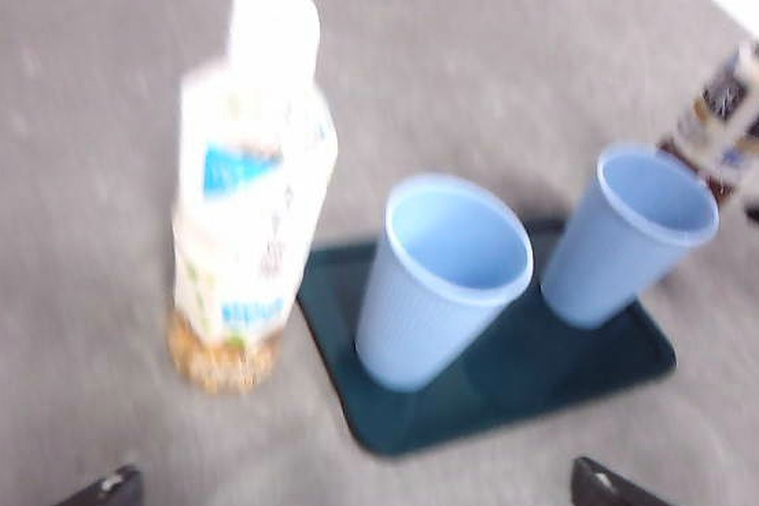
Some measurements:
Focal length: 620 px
**Question:** Check whether the end effector's approach axis comes within 3.1 cm of the bottle near column 258, row 137. Write 1 for yes and 0 for no.
**Answer:** 0

**Question:** If the gripper moves 8 cm in the direction it points, is it still short of the bottle near column 258, row 137, or not? Write 1 for yes and 0 for no.
**Answer:** 1

